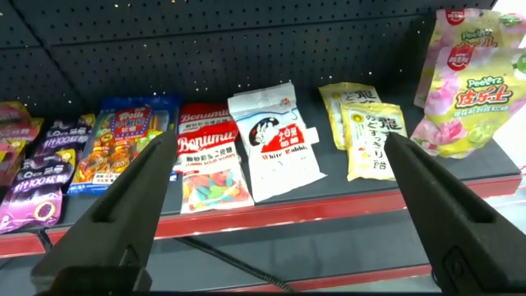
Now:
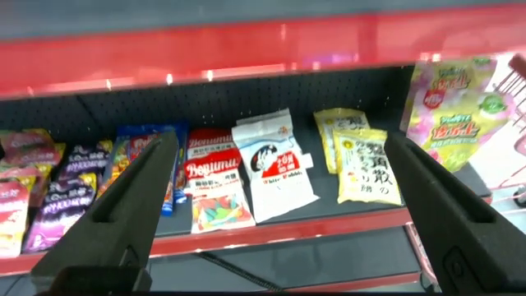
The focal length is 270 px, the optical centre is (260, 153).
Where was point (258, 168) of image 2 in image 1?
[257, 142]
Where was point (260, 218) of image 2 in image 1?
[259, 197]
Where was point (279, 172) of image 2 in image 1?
[280, 146]
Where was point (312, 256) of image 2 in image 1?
[316, 247]
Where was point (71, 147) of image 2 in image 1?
[50, 122]
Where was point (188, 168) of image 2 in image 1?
[179, 142]
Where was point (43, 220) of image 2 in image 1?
[12, 200]
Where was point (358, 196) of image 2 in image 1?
[371, 174]
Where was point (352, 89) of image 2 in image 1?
[361, 59]
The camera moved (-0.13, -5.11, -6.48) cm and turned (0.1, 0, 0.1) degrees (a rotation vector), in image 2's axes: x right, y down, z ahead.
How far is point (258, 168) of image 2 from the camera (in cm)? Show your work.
In image 1: (257, 142)
Lens distortion: small
Without the rotation = (257, 142) rotated by (-0.1, 0, -0.1) degrees = (257, 142)
Disparity in y = 142 − 168 = -26 px
Pixels from centre = 142 − 153 = -11 px
Depth = (focal length × move down − pixels from centre × move ahead) ÷ disparity = (270 × (-5.11) − (-11) × (-6.48)) ÷ (-26) = (-1379.7 − 71.28) ÷ (-26) = -1450.98 ÷ (-26) = 55.8 cm
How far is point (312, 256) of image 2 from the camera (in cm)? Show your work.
In image 1: (316, 247)
Lens distortion: small
Without the rotation = (316, 247) rotated by (-0.1, 0, -0.1) degrees = (316, 247)
Disparity in y = 247 − 256 = -9 px, too small to triangulate
Depth by eye ≈ 88.5 cm
